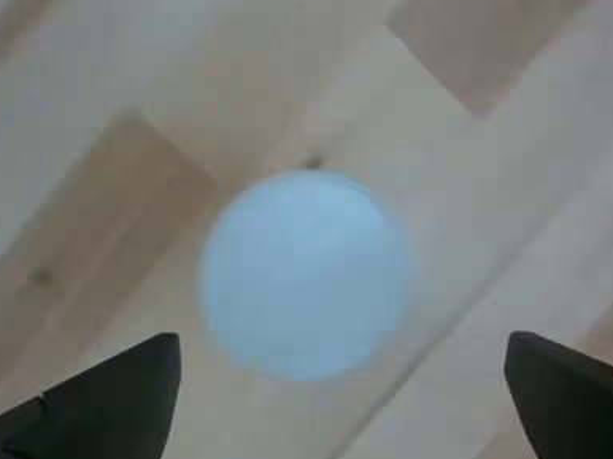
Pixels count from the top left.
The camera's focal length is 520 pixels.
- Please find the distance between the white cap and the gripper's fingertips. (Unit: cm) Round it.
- approximately 2 centimeters
